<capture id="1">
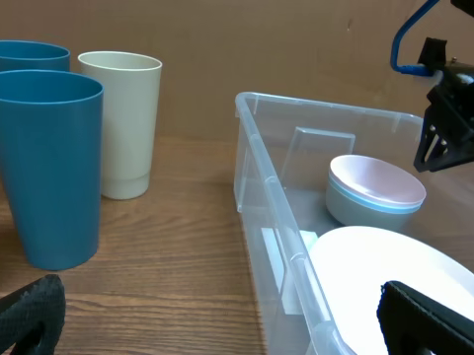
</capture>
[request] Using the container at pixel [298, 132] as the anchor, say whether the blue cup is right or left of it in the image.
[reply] left
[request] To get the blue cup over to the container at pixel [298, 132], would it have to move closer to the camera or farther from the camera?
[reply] farther
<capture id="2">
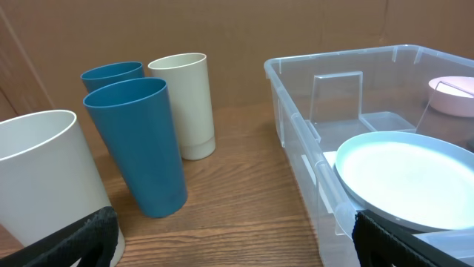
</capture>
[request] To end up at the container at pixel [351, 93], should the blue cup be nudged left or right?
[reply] right
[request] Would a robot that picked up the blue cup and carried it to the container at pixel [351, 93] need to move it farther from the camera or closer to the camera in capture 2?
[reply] farther
